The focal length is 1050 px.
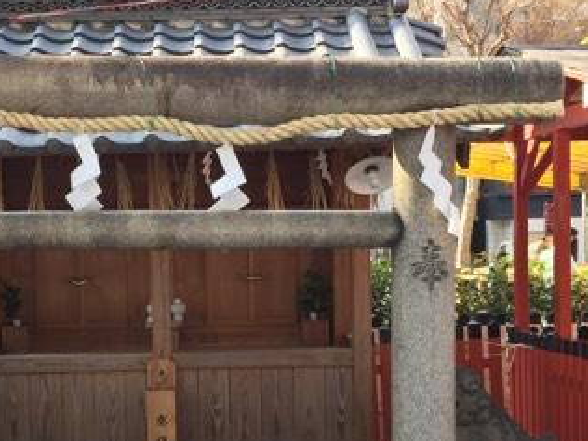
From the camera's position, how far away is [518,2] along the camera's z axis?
24.7 m

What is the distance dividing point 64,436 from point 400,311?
3.67m

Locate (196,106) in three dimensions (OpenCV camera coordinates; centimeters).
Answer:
(-45, -52, 484)

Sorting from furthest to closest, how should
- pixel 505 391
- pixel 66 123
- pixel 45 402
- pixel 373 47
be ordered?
pixel 505 391, pixel 45 402, pixel 373 47, pixel 66 123

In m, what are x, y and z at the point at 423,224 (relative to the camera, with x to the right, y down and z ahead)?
(0.61, 0.02, 5.08)

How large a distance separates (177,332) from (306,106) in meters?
3.78

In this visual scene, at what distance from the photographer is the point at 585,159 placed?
1613 centimetres

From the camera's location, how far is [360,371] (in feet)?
25.9

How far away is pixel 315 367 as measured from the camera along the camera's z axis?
7.91 metres

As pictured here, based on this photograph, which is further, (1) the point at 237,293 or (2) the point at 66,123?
(1) the point at 237,293

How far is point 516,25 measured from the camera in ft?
81.7

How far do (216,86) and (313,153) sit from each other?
3.05m

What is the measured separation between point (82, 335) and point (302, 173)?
7.34ft

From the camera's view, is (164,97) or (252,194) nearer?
(164,97)

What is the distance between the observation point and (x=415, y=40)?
23.0 feet

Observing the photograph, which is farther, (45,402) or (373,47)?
(45,402)

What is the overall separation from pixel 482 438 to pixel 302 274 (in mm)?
2605

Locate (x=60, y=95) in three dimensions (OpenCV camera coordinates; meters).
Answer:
(-1.06, -0.57, 4.72)

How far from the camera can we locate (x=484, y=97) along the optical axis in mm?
5024

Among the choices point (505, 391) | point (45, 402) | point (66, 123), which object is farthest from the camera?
point (505, 391)

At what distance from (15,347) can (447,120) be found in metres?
4.66

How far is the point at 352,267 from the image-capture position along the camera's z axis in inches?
315

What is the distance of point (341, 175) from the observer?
7782 millimetres
